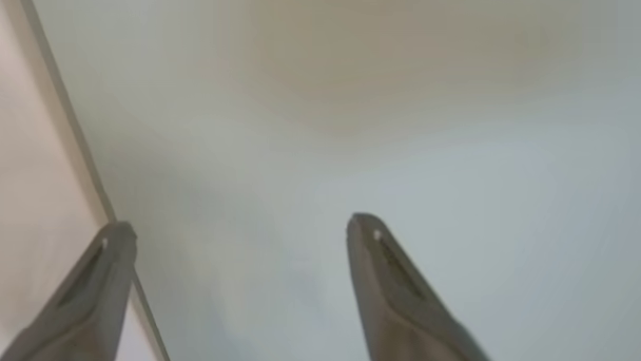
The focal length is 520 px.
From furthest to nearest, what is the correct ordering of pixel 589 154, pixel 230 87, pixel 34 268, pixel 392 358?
pixel 34 268, pixel 589 154, pixel 230 87, pixel 392 358

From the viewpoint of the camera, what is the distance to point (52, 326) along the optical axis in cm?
7.3

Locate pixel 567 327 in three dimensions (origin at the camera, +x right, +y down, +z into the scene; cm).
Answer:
(13.0, 7.9, 29.9)

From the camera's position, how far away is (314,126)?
8.22 inches

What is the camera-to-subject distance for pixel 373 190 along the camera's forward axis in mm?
232

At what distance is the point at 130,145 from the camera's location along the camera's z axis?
21.4 centimetres

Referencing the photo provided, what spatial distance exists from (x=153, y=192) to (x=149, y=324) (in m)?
0.124

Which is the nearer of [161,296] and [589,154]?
[589,154]

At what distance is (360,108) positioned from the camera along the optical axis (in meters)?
0.203

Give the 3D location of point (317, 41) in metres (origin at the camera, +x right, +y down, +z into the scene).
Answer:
(-0.002, -0.049, 0.184)

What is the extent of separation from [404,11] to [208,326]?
21.4 cm

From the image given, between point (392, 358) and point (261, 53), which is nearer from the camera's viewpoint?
point (392, 358)

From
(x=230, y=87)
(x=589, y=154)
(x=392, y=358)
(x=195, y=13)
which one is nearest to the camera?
(x=392, y=358)

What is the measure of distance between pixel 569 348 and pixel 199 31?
0.269 m

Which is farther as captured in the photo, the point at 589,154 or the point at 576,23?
the point at 589,154

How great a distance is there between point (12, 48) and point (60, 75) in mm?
20

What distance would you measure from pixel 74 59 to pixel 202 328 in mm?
183

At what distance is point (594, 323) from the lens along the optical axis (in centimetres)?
29.6

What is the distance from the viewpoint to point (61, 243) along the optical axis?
257mm

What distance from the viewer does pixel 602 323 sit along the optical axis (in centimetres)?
29.5

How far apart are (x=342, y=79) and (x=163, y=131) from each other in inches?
3.00

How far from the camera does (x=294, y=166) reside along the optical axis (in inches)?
8.76

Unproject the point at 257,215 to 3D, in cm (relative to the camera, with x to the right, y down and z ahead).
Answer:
(-3.0, 1.7, 24.2)
